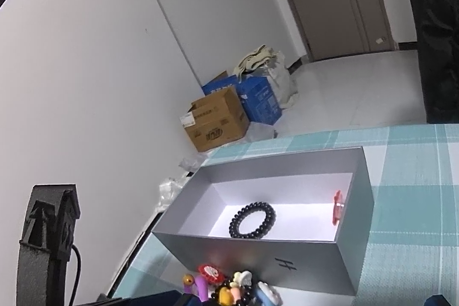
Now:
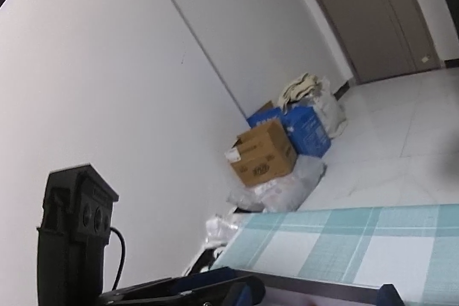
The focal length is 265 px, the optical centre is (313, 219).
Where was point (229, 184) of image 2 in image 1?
[183, 150]
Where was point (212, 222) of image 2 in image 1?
[165, 185]
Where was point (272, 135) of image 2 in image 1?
[228, 100]
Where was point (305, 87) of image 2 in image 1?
[261, 58]
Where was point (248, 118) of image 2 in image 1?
[203, 86]
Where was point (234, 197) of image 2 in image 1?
[187, 162]
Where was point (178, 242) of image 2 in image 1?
[132, 206]
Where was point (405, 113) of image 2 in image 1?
[355, 88]
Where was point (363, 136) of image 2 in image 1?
[314, 108]
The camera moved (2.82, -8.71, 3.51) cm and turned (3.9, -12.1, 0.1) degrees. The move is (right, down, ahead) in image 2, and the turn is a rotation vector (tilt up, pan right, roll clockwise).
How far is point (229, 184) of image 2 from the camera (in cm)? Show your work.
In image 1: (183, 150)
Lens distortion: too large to triangulate
Depth by eye: about 126.8 cm
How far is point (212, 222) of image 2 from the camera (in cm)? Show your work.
In image 1: (165, 185)
Lens distortion: too large to triangulate
Depth by eye: about 112.3 cm
